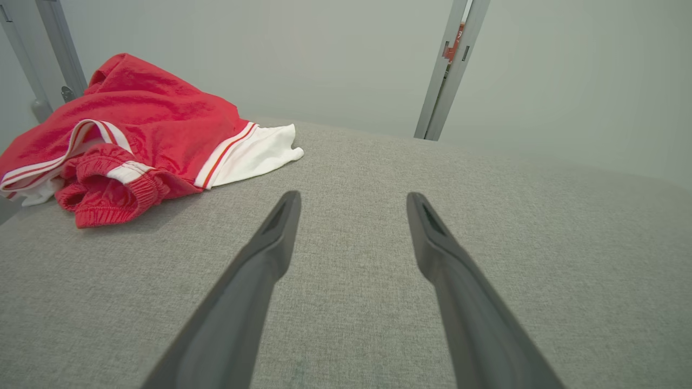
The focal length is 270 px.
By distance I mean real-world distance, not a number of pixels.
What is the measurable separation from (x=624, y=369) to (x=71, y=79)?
1.228 meters

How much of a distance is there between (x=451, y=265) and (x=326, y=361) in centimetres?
13.5

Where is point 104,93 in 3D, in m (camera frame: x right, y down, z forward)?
(-0.264, -0.102, 0.277)

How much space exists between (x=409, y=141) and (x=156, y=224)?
1.192ft

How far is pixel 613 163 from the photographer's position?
0.776 metres

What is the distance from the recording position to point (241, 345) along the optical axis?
0.197 feet

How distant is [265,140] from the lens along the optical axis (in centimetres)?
32.4

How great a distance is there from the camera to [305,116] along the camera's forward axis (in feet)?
2.459

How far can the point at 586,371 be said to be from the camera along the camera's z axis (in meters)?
0.176

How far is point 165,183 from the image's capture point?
22.6 cm

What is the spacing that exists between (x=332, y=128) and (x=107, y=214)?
0.313 metres

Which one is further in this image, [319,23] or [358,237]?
[319,23]

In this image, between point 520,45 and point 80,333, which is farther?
point 520,45

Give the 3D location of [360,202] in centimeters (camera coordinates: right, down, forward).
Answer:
(1.6, 1.7, 28.2)

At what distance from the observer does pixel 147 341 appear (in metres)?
0.160

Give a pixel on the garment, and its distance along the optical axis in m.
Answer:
(135, 140), 0.243 m

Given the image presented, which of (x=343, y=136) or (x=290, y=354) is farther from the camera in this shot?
(x=343, y=136)

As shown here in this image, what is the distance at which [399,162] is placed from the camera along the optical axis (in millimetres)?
362
